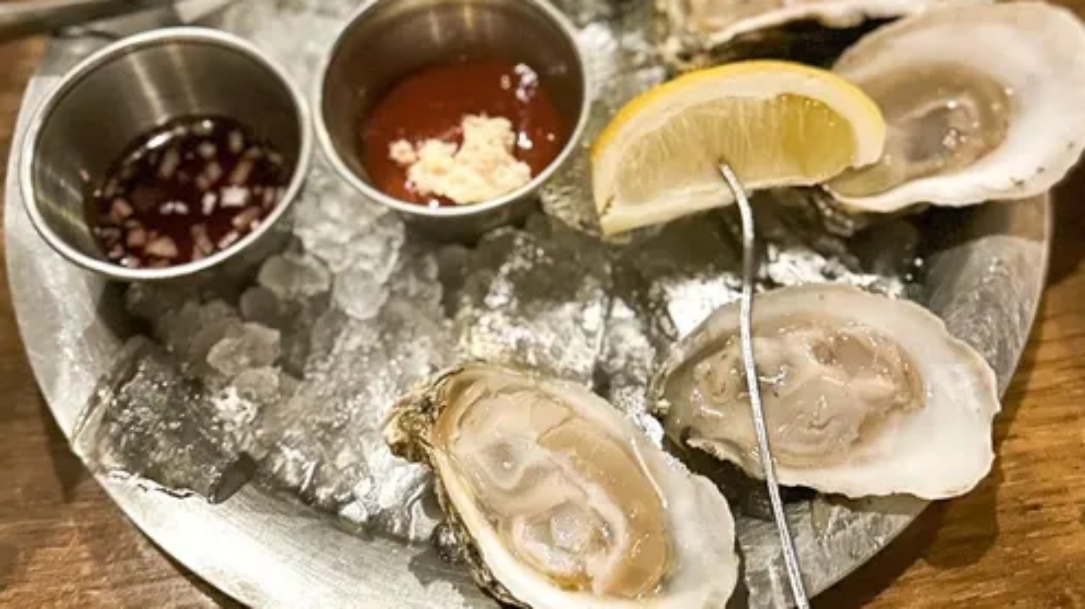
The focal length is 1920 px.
Not the length, the width: how wide is the lemon wedge seen at <733, 134>?
1: 3 centimeters
2: 6 centimeters
Answer: 1: 3 centimeters
What is the true 3D distance from the raw oyster seen at <570, 509> to the lemon wedge seen at <733, 134>?
1: 45 centimeters
2: 10 centimeters
3: 21 centimeters
4: 5 centimeters
Answer: 2: 10 centimeters
Depth to the lemon wedge seen at <733, 134>, please.
1: 66 centimeters
2: 31 centimeters
3: 45 centimeters
4: 22 centimeters
Answer: 3: 45 centimeters
From the metal serving platter seen at <408, 568>, how far is the metal fork seen at <777, 491>?
1: 8 centimeters
2: 16 centimeters
Answer: 1: 8 centimeters
Estimate the actual length of the lemon wedge seen at <733, 134>.
1: 12 centimeters
2: 4 centimeters
3: 7 centimeters
4: 2 centimeters
Answer: 3: 7 centimeters
